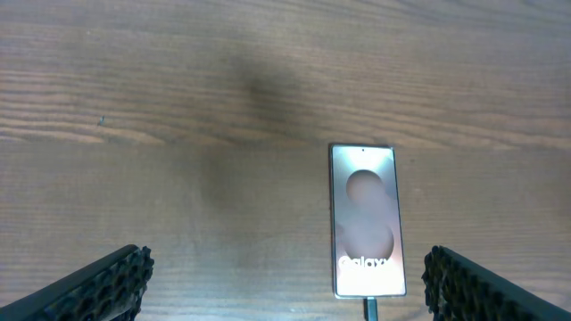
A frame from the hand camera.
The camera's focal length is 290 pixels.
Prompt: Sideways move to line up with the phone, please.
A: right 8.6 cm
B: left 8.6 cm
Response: A

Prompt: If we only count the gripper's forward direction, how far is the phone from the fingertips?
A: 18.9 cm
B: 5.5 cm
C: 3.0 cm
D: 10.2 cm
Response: A

